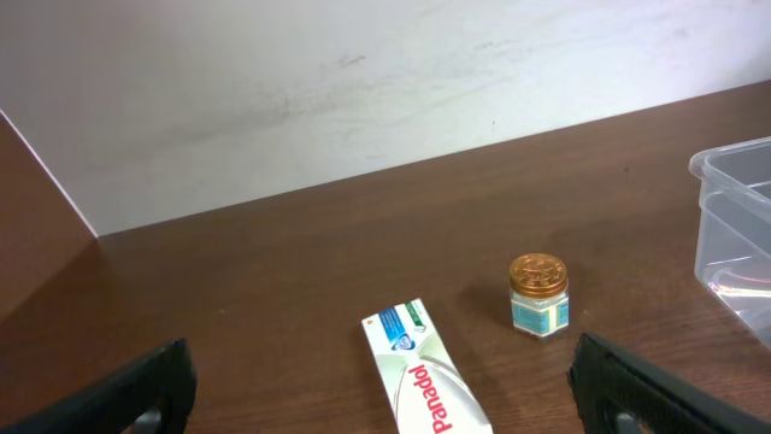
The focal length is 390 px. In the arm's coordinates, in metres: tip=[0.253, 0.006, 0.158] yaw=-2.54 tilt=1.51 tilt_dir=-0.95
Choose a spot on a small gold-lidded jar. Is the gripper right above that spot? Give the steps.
Small gold-lidded jar: at (536, 270)
Going straight down, the gripper lands: below the picture
Offset right in the picture ≈ 0.081 m
Offset up in the picture ≈ 0.158 m
Picture right, in the arm's axes = (cos(yaw), sin(yaw)) = (cos(-2.54), sin(-2.54)) = (-0.824, -0.566)
Picture up, in the arm's axes = (-sin(yaw), cos(yaw)) = (0.566, -0.824)
Move = offset right · picture right + offset up · picture up = 0.081 · (-0.824, -0.566) + 0.158 · (0.566, -0.824) = (0.023, -0.176) m
New position = tip + move = (0.253, 0.006) + (0.023, -0.176) = (0.276, -0.170) m
Distance to move = √(0.023² + (-0.176)²) = 0.177 m
Lined up (within 0.02 m)? 0.177 ≥ 0.02, so no
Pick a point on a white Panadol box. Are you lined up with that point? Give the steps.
White Panadol box: at (435, 405)
Going straight down, the gripper lands: below the picture
Offset right in the picture ≈ -0.004 m
Offset up in the picture ≈ 0.081 m
Picture right, in the arm's axes = (cos(yaw), sin(yaw)) = (cos(-2.54), sin(-2.54)) = (-0.824, -0.566)
Picture up, in the arm's axes = (-sin(yaw), cos(yaw)) = (0.566, -0.824)
Move = offset right · picture right + offset up · picture up = -0.004 · (-0.824, -0.566) + 0.081 · (0.566, -0.824) = (0.049, -0.064) m
New position = tip + move = (0.253, 0.006) + (0.049, -0.064) = (0.302, -0.058) m
Distance to move = √(0.049² + (-0.064)²) = 0.081 m
Lined up (within 0.02 m)? 0.081 ≥ 0.02, so no
